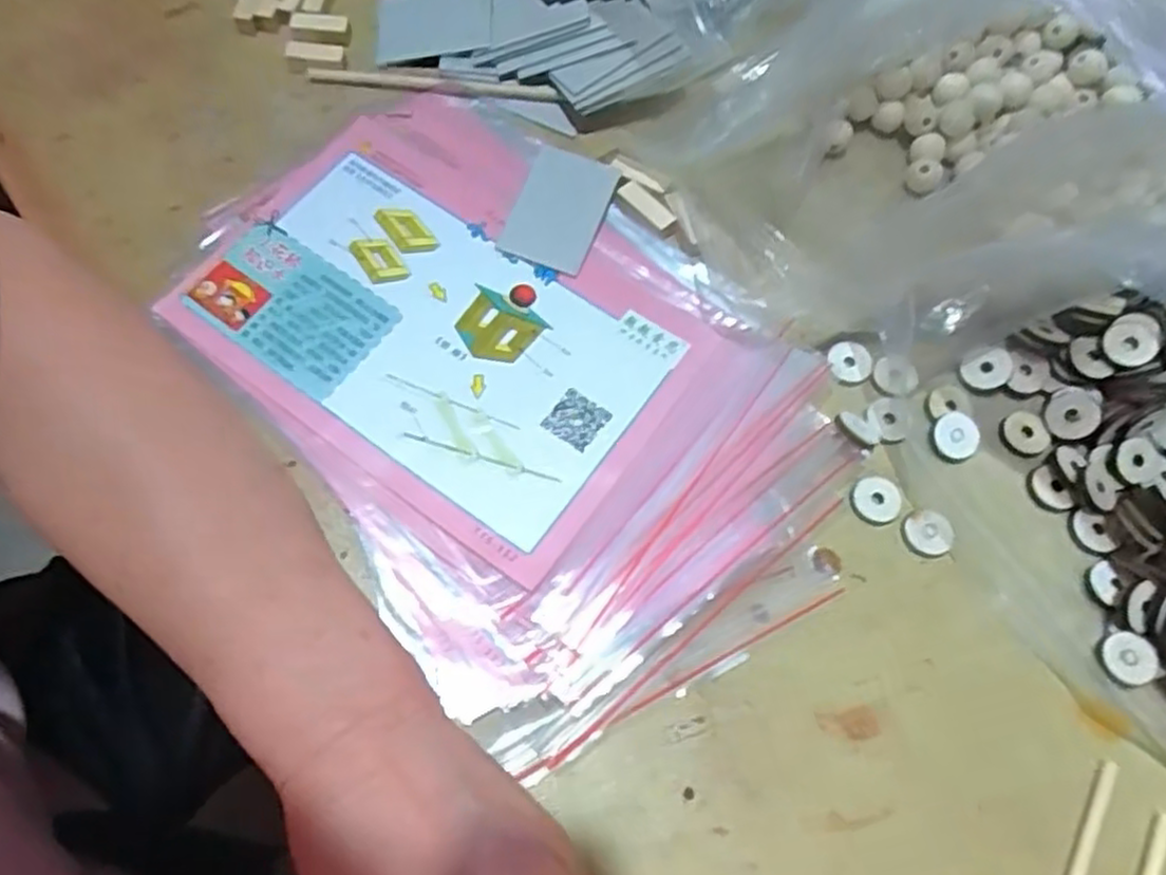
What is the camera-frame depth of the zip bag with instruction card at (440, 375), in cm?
33.7
